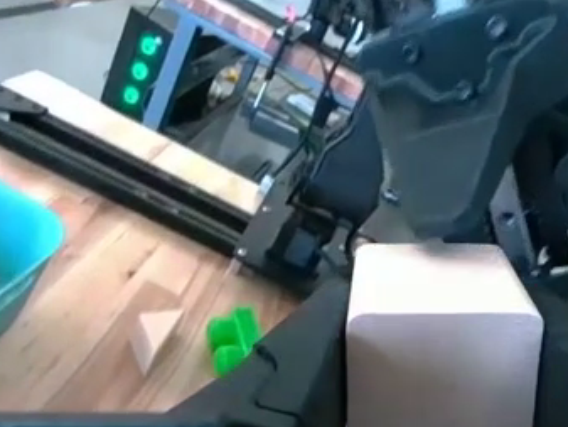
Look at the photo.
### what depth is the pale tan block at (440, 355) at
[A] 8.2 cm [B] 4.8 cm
A

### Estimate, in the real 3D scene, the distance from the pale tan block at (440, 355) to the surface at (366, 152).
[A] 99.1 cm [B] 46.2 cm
B

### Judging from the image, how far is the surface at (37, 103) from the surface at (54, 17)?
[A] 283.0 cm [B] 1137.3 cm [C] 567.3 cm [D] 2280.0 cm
A

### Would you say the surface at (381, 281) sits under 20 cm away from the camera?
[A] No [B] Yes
B

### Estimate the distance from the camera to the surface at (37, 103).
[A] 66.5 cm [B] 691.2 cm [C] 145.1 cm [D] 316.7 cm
A

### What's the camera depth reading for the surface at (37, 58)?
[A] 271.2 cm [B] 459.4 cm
A

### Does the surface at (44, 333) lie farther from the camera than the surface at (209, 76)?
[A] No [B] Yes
A

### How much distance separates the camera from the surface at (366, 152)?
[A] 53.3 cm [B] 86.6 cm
A

